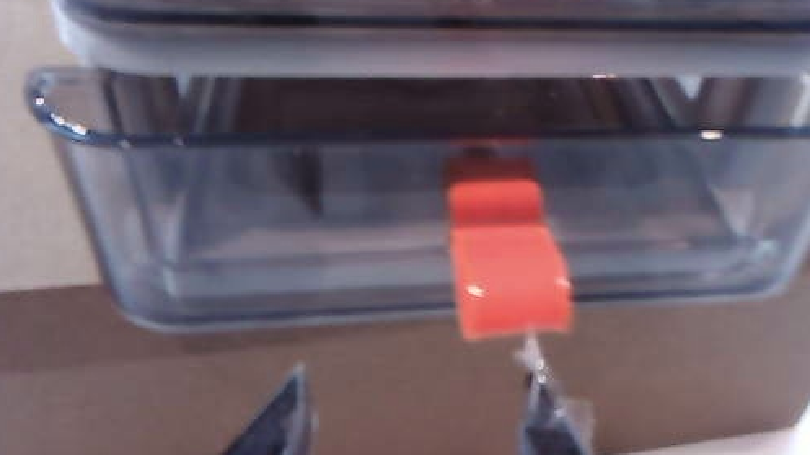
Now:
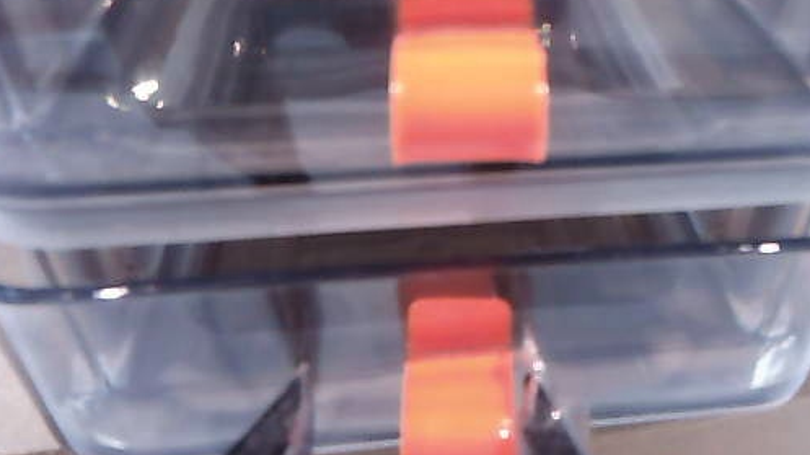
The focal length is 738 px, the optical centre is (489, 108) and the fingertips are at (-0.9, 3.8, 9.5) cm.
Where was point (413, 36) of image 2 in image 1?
out of view
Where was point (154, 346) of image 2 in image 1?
[206, 203]
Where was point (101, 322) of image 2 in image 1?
[157, 174]
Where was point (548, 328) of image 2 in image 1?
[562, 204]
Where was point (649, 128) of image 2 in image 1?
out of view
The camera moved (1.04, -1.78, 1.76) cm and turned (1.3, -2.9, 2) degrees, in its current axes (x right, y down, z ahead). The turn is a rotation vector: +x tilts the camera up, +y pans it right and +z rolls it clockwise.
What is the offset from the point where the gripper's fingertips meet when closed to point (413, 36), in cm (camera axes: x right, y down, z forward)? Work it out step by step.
Match in image 1: out of view, so can't triangulate
Estimated depth ≈ 7.8 cm
Right of the camera = (x - centre x) * depth / focal length = (413 - 489) * 7.8 / 738 = -0.8 cm
Down from the camera = (y - centre y) * depth / focal length = (36 - 108) * 7.8 / 738 = -0.8 cm
From the fingertips = (right, down, depth) - fingertips = (-0.8, -0.8, 7.8) - (-0.9, 3.8, 9.5) = (0.1, -4.6, -1.7) cm
Would closing now pinch that exact spot? no
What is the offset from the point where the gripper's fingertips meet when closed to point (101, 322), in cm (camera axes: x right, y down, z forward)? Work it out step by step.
Match in image 1: (157, 174)
Lens distortion: small
With the camera's turn undone = (157, 174) rotated by (-1.3, 2.9, -2) degrees = (203, 200)
Parallax in y = 200 - 322 = -122 px
Pixels from centre = 200 - 108 = 92 px
Depth = (focal length * move down - pixels from centre * move ahead) / parallax = (738 * (-1.78) - 92 * 1.76) / (-122) = (-1313.64 - 161.92) / (-122) = -1475.56 / (-122) = 12.1 cm
Right of the camera = (x - centre x) * depth / focal length = (101 - 489) * 12.1 / 738 = -6.4 cm
Down from the camera = (y - centre y) * depth / focal length = (322 - 108) * 12.1 / 738 = 3.5 cm
From the fingertips = (right, down, depth) - fingertips = (-6.4, 3.5, 12.1) - (-0.9, 3.8, 9.5) = (-5.5, -0.3, 2.6) cm
Would closing now pinch that exact spot? no
